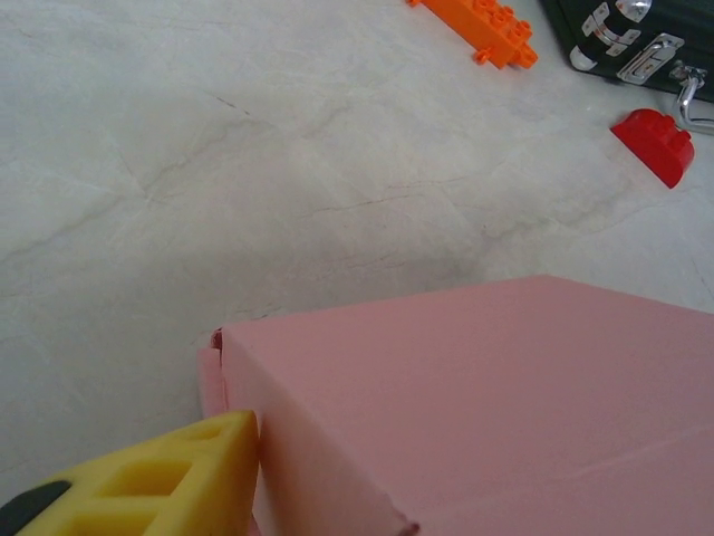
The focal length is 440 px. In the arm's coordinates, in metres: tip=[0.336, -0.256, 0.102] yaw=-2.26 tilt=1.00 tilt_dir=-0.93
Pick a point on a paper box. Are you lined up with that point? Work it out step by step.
Paper box: pixel (502, 391)
Going straight down, the gripper lands at: (354, 435)
Offset right in the image ≈ 0.023 m
Offset up in the image ≈ 0.007 m
Image right, in the arm's axes = (cos(yaw), sin(yaw)) = (cos(-2.26), sin(-2.26)) = (-0.636, -0.772)
Image up, in the arm's axes = (-sin(yaw), cos(yaw)) = (0.772, -0.636)
Move = offset right × image right + offset up × image up = 0.023 × (-0.636, -0.772) + 0.007 × (0.772, -0.636) = (-0.009, -0.022) m
Goal = tip + move = (0.336, -0.256) + (-0.009, -0.022) = (0.327, -0.278) m
Distance to move = √((-0.009)² + (-0.022)²) = 0.024 m
Lined up (within 0.02 m)? 0.024 ≥ 0.02, so no
